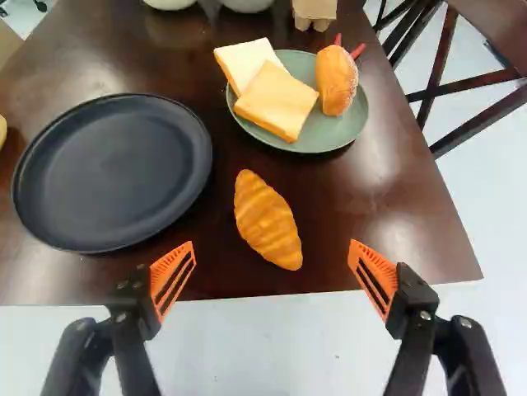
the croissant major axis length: 11.9 centimeters.
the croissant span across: 6.6 centimeters.
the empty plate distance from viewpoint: 26.7 centimeters.
